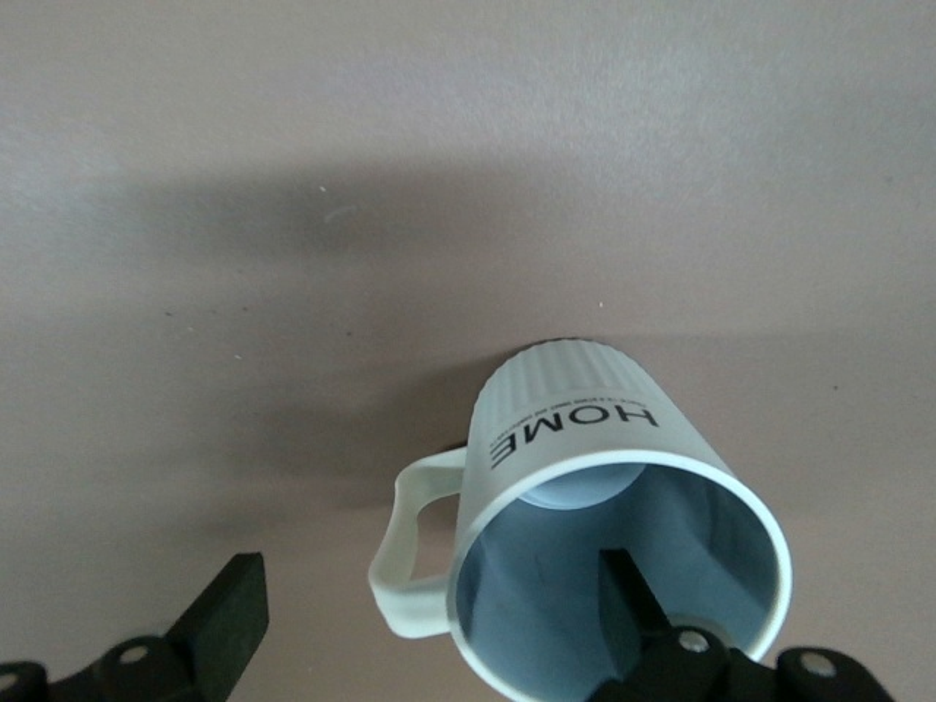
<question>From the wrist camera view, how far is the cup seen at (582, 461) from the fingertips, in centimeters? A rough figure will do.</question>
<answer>6 cm.</answer>
